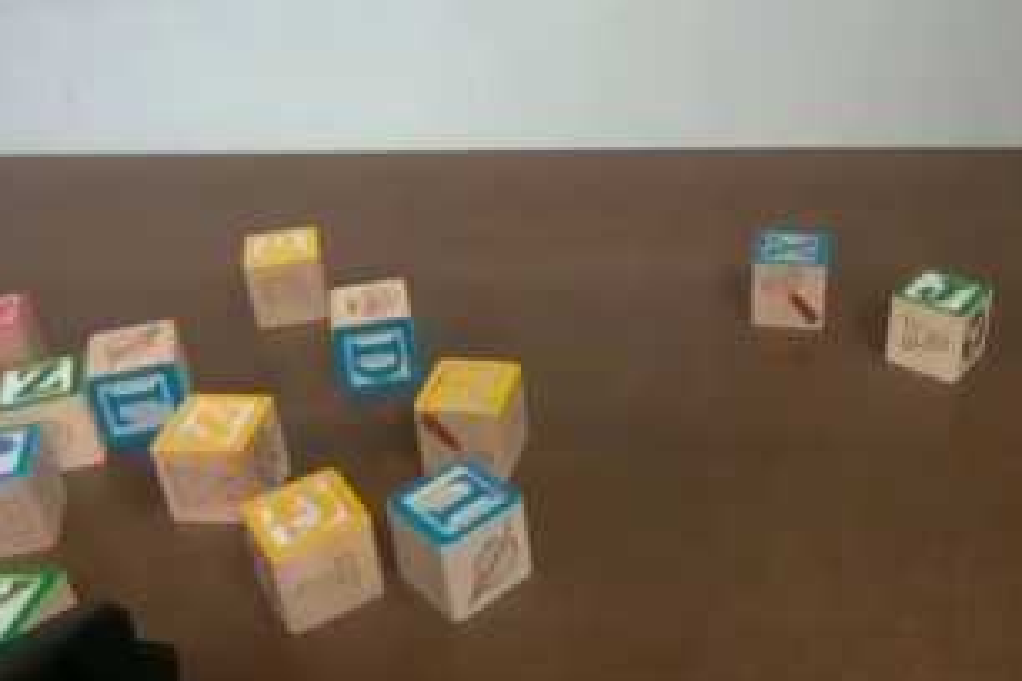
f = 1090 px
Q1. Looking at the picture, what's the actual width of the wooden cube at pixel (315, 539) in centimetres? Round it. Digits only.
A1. 3

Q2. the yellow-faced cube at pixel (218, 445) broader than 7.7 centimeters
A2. no

